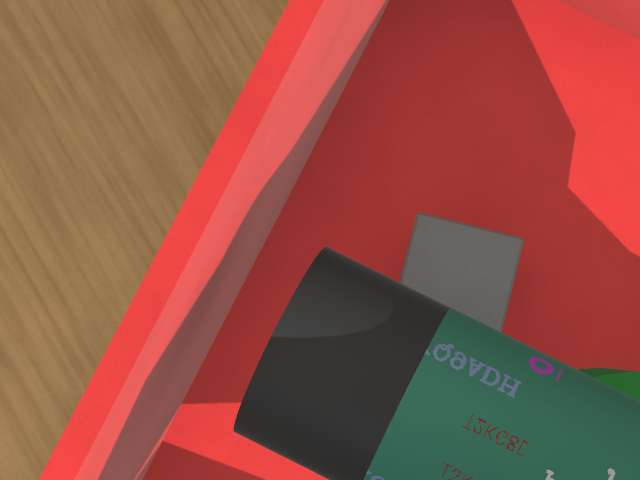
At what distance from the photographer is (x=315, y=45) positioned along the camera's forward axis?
596 mm

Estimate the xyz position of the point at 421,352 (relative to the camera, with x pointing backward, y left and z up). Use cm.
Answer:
(-60.2, -2.8, -3.1)

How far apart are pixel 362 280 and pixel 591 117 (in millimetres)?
150

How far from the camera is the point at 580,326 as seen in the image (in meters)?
0.721

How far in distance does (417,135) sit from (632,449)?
17.1 centimetres

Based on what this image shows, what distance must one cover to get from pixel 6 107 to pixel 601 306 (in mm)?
210

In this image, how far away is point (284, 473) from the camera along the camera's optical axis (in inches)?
28.07

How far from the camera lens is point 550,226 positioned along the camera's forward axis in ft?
2.381

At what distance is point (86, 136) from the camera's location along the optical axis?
733 mm

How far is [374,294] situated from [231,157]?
75 millimetres

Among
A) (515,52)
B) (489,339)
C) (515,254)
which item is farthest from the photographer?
(515,52)

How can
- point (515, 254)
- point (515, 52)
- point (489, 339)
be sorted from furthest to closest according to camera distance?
point (515, 52) → point (515, 254) → point (489, 339)

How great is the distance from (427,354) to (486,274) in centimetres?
9.1

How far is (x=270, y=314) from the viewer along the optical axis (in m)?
0.721

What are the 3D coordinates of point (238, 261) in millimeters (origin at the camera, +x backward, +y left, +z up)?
(-674, 25, -7)

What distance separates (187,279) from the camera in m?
0.572

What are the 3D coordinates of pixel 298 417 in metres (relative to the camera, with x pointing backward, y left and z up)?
(-0.605, 0.006, -0.049)

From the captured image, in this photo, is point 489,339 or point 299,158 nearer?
point 489,339

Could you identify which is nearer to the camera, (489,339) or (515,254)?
(489,339)

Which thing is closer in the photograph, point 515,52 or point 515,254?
point 515,254

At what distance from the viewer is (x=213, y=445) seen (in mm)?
714

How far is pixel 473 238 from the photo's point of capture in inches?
27.16

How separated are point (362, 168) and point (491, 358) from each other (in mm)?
139
